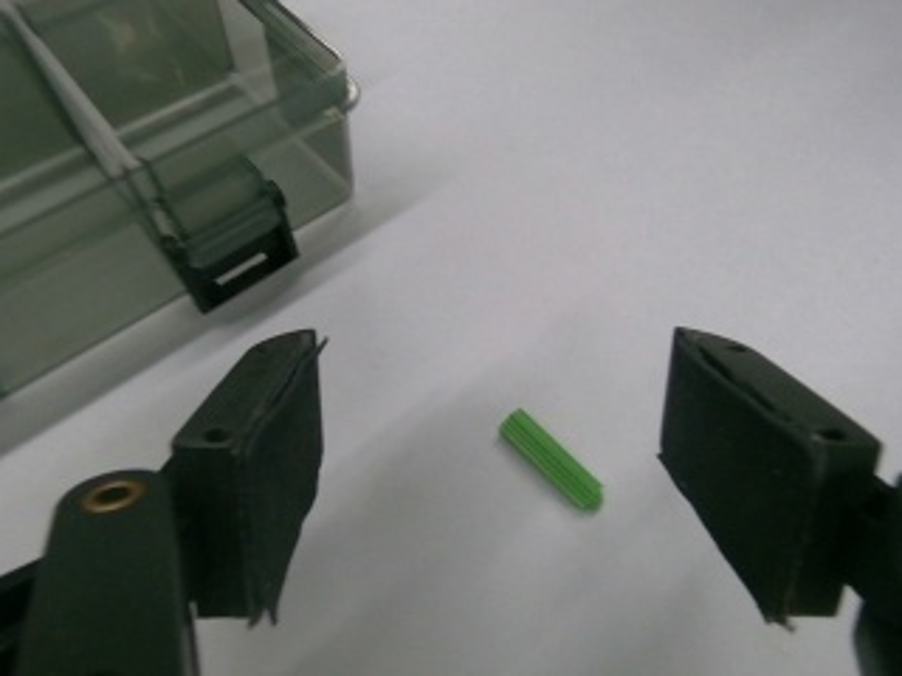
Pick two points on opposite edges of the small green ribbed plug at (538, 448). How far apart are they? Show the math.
Actual size ≈ 2.5 cm
Opposite edges: (507, 419), (598, 503)
Size in pixels = √((598 − 507)² + (503 − 419)²) = 124 px
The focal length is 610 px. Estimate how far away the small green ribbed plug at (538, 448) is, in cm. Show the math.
Depth = focal length × actual size ÷ size in pixels = 610 × 2.5 ÷ 124 = 12.3 cm
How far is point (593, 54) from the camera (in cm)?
19.9
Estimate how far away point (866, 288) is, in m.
0.156
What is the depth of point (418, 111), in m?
0.184
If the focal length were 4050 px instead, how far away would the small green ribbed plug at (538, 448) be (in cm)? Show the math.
Depth = focal length × actual size ÷ size in pixels = 4050 × 2.5 ÷ 124 = 81.7 cm
